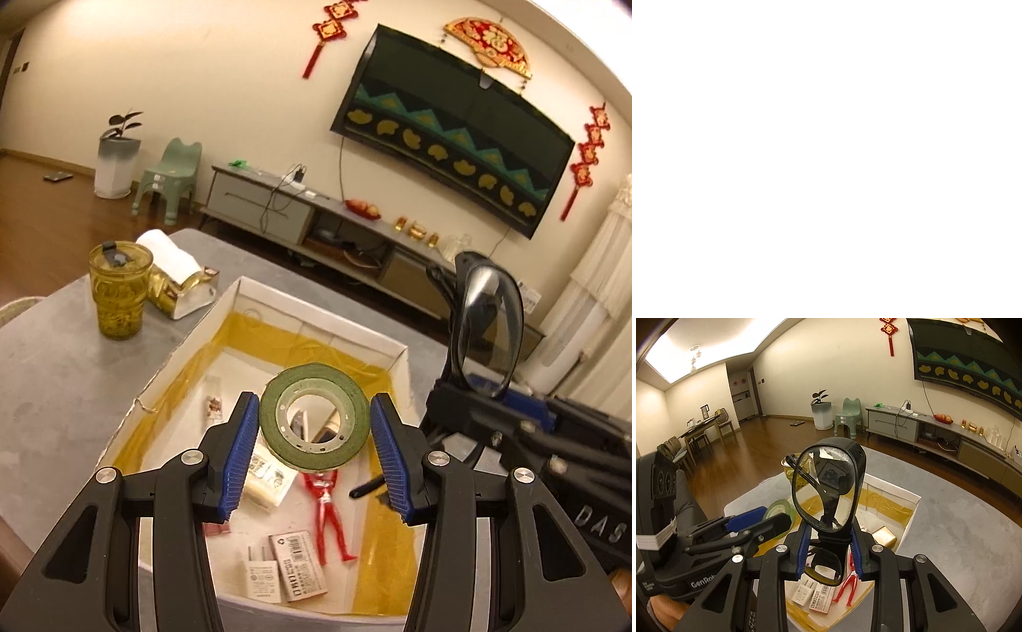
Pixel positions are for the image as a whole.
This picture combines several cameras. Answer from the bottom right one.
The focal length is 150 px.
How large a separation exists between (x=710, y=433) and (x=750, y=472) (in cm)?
293.4

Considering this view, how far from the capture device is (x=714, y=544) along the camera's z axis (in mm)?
80

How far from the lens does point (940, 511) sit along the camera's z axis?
0.347m

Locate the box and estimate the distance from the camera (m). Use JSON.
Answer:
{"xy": [891, 492], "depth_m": 0.299}

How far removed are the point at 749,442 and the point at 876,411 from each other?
2295mm

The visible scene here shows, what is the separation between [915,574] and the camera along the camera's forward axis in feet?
0.179

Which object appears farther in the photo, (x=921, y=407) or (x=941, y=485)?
(x=921, y=407)

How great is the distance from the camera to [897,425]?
53.98 inches

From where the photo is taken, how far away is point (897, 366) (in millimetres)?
1212

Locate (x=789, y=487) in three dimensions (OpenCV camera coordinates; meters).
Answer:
(-0.142, 0.022, 0.521)

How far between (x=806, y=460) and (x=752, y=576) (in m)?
0.083

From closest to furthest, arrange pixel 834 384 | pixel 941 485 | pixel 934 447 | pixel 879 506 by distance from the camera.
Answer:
1. pixel 879 506
2. pixel 941 485
3. pixel 934 447
4. pixel 834 384

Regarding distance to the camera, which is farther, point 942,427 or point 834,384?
point 834,384

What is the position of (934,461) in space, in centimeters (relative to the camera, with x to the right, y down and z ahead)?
(117.5, -23.0, 133.8)

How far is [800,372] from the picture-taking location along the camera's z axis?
237.5 centimetres

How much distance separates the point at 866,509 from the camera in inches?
15.61

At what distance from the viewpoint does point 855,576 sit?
0.819 ft

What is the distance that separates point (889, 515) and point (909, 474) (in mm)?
249
